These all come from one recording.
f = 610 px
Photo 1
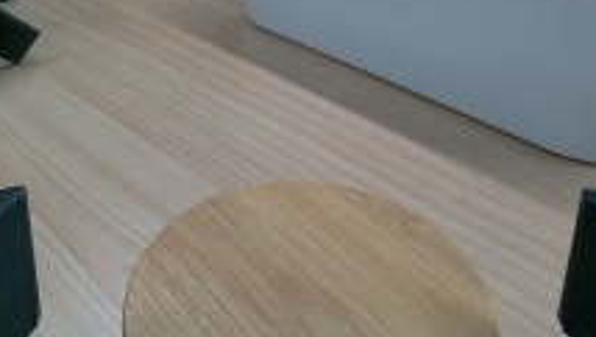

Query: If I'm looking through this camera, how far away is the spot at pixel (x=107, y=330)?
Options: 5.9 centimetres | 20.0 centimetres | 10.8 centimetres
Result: 20.0 centimetres
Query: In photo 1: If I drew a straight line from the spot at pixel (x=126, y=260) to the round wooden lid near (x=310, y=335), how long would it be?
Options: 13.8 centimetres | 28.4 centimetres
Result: 13.8 centimetres
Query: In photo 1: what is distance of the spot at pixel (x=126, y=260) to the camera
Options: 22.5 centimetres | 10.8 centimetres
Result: 22.5 centimetres
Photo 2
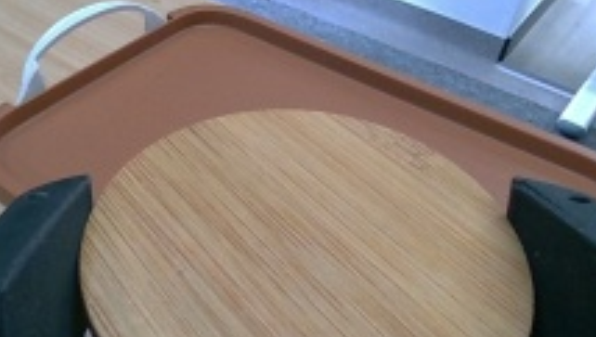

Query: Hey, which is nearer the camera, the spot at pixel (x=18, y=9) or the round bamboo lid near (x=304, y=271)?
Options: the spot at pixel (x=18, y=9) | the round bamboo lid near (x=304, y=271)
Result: the round bamboo lid near (x=304, y=271)
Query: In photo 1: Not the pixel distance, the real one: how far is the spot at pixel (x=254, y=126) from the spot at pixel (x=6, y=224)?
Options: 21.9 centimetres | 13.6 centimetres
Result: 21.9 centimetres
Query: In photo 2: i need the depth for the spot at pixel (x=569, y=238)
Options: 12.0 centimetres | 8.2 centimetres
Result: 8.2 centimetres
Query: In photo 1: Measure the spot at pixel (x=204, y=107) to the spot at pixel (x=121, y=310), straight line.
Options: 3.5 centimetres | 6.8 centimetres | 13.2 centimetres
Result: 13.2 centimetres
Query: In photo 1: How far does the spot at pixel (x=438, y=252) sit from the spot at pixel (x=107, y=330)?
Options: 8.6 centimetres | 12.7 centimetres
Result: 12.7 centimetres
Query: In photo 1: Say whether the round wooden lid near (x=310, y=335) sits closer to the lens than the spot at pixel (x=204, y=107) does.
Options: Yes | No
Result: Yes
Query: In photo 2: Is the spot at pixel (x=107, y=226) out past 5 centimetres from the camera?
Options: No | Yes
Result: Yes
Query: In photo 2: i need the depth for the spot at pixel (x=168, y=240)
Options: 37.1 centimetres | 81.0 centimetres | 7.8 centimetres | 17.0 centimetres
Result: 7.8 centimetres
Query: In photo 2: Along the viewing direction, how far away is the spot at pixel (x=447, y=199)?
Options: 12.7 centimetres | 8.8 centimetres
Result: 8.8 centimetres
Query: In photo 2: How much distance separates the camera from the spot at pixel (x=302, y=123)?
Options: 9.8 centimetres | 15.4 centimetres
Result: 9.8 centimetres
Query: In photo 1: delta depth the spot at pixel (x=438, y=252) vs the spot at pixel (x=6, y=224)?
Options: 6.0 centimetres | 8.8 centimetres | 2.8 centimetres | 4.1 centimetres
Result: 4.1 centimetres
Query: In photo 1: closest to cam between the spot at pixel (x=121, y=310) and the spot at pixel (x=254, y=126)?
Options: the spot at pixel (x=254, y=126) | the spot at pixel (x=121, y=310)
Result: the spot at pixel (x=121, y=310)
